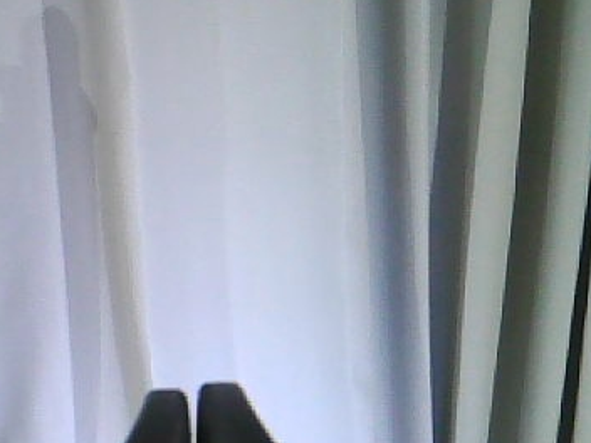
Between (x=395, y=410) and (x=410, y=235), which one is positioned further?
(x=395, y=410)

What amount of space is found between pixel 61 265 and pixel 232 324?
18.7 centimetres

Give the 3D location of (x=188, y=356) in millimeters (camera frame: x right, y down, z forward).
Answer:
(-104, 134, 814)

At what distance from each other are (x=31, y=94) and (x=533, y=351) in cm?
63.5

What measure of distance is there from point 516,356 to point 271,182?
1.342 feet

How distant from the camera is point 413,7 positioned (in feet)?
2.79

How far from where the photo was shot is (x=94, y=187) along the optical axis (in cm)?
81.6

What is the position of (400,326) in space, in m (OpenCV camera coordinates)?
(0.118, 0.119, 0.965)

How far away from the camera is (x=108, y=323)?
0.83 metres

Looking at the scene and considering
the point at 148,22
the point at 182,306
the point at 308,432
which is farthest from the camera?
the point at 308,432

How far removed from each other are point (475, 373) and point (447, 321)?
67 millimetres

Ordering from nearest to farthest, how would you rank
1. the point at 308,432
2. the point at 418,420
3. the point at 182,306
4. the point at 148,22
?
the point at 148,22, the point at 182,306, the point at 308,432, the point at 418,420

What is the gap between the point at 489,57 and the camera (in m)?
0.88

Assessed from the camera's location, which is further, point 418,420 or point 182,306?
point 418,420

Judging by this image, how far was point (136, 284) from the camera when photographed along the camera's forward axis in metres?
0.76

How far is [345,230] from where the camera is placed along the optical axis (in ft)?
2.72

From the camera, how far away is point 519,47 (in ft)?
2.92

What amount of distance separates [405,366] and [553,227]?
0.22 m

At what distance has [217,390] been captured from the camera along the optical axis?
4.86 inches

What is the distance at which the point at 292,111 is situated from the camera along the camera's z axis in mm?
806

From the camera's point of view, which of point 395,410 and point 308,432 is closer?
point 308,432

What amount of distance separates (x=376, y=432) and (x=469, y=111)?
0.35m

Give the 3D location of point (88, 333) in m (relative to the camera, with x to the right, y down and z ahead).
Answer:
(-0.215, 0.117, 0.848)
